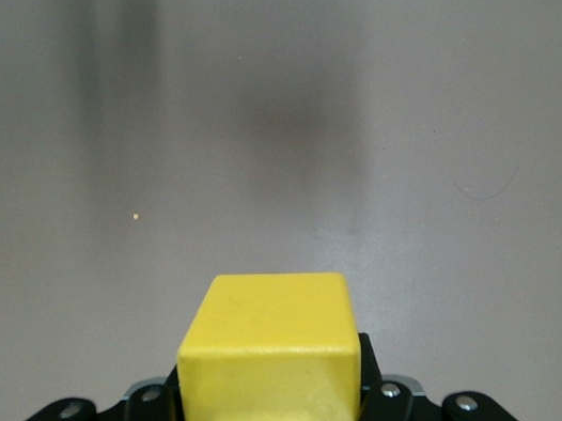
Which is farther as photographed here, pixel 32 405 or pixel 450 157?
pixel 32 405

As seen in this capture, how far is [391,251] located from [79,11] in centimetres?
34.8

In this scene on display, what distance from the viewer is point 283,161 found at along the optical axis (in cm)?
36.5

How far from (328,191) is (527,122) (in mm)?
180

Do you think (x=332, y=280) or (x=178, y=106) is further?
(x=178, y=106)

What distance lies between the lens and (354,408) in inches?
4.39

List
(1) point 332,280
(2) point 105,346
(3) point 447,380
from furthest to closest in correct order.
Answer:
(2) point 105,346 > (3) point 447,380 > (1) point 332,280

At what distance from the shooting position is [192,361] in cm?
11.1

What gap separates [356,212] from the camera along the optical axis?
36.2 cm

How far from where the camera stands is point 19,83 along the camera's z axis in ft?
1.260

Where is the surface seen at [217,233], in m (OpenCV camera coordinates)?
(-0.057, 0.021, 0.378)

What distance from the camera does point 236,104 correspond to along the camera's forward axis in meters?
0.364

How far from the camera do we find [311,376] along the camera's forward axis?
10.8 cm

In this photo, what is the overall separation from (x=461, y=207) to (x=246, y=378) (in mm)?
297

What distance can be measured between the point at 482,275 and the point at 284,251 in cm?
17.7

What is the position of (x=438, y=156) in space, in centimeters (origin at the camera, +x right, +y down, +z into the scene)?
(13.6, -4.7, 34.8)

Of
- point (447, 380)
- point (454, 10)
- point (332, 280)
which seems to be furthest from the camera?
point (447, 380)

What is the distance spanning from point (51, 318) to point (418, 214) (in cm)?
35.5

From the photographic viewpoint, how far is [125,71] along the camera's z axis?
372 mm

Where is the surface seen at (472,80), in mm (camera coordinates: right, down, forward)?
(163, -111, 338)

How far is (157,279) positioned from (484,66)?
0.345 m

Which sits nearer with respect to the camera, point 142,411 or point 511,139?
point 142,411

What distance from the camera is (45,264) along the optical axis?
1.314 feet
